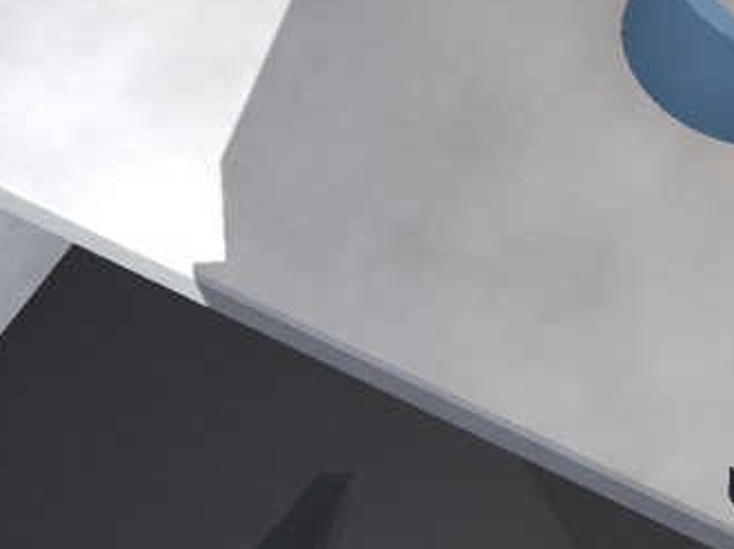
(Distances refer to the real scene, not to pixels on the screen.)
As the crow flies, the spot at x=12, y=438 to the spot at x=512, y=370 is 103.4 cm.
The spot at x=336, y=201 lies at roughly 26.4 cm from the camera.
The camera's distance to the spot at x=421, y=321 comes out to 24.7 cm.
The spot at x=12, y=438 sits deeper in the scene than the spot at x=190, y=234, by 86.2 cm.
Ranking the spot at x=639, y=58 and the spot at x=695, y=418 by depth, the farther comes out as the spot at x=639, y=58.
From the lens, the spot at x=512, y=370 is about 24.0 cm away.
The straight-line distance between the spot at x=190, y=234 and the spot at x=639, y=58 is 17.2 cm.
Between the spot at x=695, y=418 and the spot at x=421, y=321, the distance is 9.1 cm.
